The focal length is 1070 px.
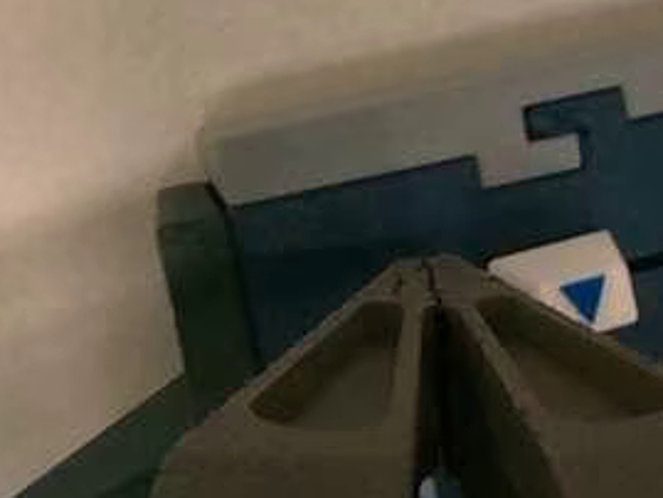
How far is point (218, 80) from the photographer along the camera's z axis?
235 millimetres

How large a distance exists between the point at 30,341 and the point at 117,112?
53mm

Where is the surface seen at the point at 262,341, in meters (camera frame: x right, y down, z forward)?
(-0.010, 0.013, 0.155)

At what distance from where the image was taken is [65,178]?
233 mm

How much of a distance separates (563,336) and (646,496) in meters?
0.031

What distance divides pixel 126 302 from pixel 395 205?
0.328 ft

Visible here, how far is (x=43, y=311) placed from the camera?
23.5 centimetres

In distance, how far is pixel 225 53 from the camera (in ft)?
0.771

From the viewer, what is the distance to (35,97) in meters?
0.230

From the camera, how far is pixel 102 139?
233 millimetres

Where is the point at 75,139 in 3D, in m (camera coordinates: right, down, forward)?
(-0.055, -0.024, 0.232)

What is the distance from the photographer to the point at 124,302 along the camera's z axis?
9.35 inches

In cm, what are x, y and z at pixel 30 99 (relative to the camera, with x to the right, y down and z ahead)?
(-6.5, -3.3, 23.0)

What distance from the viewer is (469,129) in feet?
0.511

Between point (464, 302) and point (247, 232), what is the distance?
0.043 m

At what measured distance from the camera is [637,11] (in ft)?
0.814
